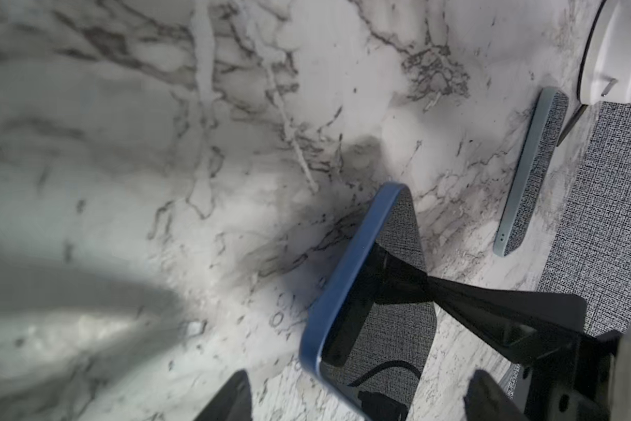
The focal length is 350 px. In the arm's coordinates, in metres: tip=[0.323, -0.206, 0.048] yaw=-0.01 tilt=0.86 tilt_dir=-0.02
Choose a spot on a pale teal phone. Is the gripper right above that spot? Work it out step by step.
Pale teal phone: pixel (529, 165)
Going straight down, the gripper lands at: (301, 350)
Gap right in the image ≈ 0.267 m
Gap up in the image ≈ -0.028 m, ignoring height (the point only appears above the landing spot because of the viewpoint)
Image right, in the arm's axes = (cos(yaw), sin(yaw)) = (cos(-0.01), sin(-0.01)) = (1.000, -0.010)
Image up, in the arm's axes = (-sin(yaw), cos(yaw)) = (0.010, 1.000)
Move = gap right × image right + gap up × image up = 0.267 × (1.000, -0.010) + (-0.028) × (0.010, 1.000) = (0.267, -0.031) m
Target = tip + move = (0.323, -0.206) + (0.267, -0.031) = (0.590, -0.237) m
Distance to move = √(0.267² + (-0.031)²) = 0.269 m
Lined up (within 0.02 m)? 0.269 ≥ 0.02, so no
